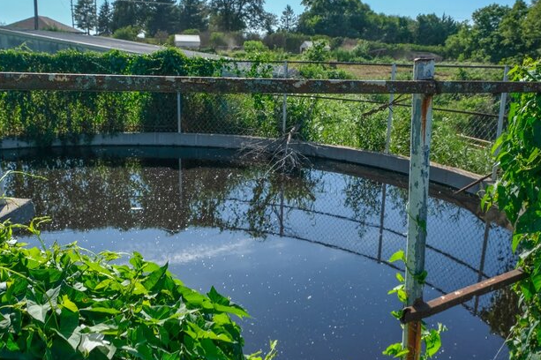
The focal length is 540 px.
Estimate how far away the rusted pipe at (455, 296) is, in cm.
165.4
